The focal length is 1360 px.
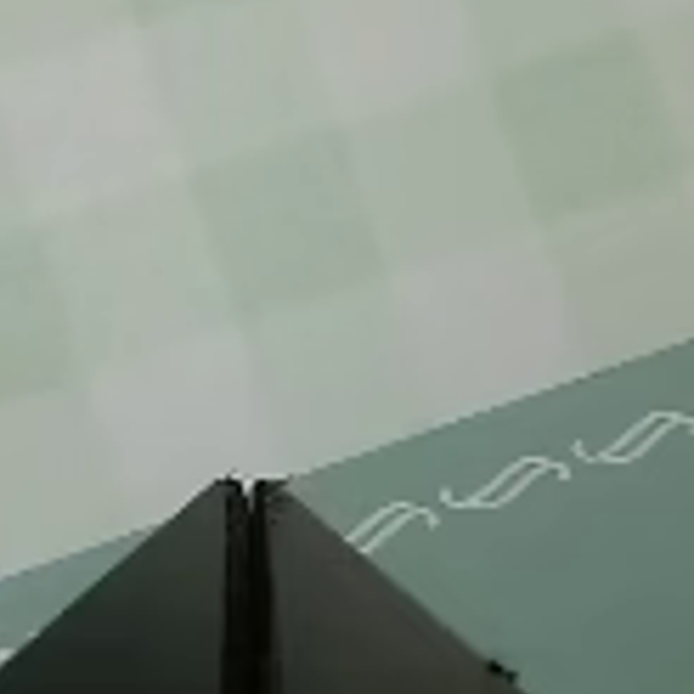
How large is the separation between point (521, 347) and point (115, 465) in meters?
0.103

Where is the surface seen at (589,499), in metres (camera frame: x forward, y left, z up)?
(0.335, -0.059, -0.037)

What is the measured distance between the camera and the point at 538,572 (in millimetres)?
333

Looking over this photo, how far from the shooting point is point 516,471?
334 mm

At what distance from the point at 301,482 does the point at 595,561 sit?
0.074 m

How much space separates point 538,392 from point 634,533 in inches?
1.63

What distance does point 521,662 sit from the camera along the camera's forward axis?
1.090 feet

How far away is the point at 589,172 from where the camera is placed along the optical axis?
0.338 m

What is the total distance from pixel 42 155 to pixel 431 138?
95mm

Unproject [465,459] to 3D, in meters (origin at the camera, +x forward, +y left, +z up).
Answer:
(0.332, -0.029, -0.027)

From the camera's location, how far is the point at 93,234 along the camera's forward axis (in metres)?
0.325

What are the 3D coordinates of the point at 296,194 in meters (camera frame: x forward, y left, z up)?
(0.330, 0.012, 0.037)

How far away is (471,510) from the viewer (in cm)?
33.2

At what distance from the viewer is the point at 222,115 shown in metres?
0.329

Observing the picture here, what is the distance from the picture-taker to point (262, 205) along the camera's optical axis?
1.080 ft

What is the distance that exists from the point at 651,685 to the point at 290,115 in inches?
6.46

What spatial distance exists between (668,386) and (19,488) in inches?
6.28

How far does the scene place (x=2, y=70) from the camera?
1.062ft
